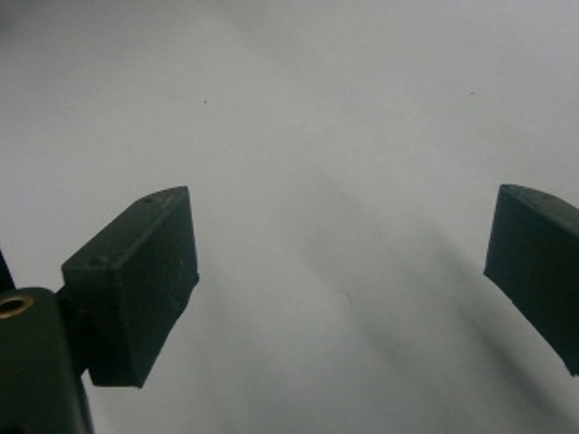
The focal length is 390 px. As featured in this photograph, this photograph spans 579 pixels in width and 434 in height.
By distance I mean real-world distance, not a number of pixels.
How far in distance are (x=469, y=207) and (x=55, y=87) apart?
8.42 inches

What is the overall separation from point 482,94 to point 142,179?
142 mm

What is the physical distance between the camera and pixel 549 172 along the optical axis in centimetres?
12.4

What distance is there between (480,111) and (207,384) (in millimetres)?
136

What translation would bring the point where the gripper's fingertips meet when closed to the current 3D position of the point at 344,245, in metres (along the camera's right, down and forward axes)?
(0.003, 0.003, 0.025)

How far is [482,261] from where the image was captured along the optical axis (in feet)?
0.396

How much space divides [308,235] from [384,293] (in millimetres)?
34

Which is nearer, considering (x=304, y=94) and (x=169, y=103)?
(x=304, y=94)

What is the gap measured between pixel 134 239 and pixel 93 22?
20.4 centimetres

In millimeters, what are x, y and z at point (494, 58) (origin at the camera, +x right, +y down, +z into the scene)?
(78, -61, 145)

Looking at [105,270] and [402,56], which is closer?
[105,270]

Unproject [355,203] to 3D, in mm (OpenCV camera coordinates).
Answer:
(24, -5, 141)

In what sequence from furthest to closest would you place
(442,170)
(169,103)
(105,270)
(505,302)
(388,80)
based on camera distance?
(169,103), (388,80), (442,170), (505,302), (105,270)

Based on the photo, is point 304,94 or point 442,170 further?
point 304,94

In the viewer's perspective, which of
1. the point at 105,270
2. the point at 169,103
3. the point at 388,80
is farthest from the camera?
the point at 169,103

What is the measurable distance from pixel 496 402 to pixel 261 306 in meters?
0.077

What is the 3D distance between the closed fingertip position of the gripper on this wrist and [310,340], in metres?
0.039

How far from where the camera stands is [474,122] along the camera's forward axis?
0.138 metres

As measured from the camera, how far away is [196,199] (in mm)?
162

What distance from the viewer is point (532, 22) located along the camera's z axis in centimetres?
14.5

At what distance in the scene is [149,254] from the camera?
0.081 metres

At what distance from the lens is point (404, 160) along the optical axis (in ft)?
0.463

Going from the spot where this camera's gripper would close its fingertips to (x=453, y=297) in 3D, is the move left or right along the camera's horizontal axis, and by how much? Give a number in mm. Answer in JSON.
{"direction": "right", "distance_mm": 35}

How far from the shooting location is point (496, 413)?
0.105 meters

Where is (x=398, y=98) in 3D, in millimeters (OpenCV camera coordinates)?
(43, -46, 151)

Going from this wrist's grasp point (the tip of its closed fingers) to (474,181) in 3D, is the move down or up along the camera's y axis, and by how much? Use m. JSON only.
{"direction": "up", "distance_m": 0.018}

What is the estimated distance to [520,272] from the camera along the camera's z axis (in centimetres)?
7.5
